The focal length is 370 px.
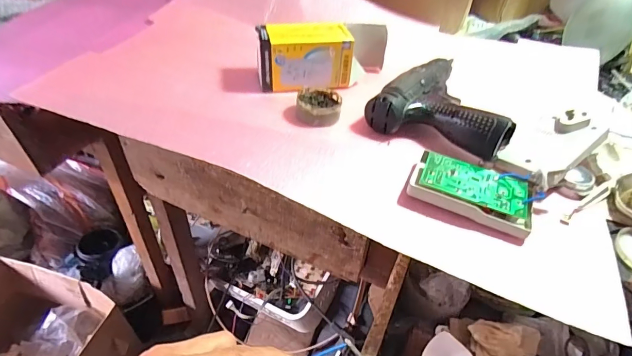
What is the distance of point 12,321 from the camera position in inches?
37.04

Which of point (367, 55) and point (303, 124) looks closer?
point (303, 124)

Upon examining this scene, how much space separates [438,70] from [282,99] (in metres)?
0.208

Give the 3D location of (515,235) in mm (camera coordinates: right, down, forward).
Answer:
(182, 52, 341)

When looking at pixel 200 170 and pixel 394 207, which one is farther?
pixel 200 170

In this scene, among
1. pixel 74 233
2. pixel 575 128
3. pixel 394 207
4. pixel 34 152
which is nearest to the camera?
pixel 394 207

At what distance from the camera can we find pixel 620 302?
0.293 metres

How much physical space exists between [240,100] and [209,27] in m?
0.207

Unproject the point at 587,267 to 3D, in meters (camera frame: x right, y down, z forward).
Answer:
(0.233, 0.076, 0.320)

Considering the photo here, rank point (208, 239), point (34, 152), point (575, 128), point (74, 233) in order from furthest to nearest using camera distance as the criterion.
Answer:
1. point (74, 233)
2. point (208, 239)
3. point (34, 152)
4. point (575, 128)

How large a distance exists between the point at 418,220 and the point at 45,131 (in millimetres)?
589

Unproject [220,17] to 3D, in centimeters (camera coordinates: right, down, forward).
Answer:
(-15.7, -26.4, 61.5)

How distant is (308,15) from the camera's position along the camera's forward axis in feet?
2.002

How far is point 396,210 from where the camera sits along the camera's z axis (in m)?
0.359

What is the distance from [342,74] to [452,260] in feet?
0.923

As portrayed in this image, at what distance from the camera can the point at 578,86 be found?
0.502 meters

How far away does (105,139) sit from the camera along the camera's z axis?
26.44 inches

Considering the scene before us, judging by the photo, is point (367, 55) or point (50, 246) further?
point (50, 246)

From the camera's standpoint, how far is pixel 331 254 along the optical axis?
1.662 feet

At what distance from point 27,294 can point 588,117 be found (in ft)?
4.062

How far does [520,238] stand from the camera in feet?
1.117

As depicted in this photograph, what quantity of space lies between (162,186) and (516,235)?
0.491 meters

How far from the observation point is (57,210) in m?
1.075
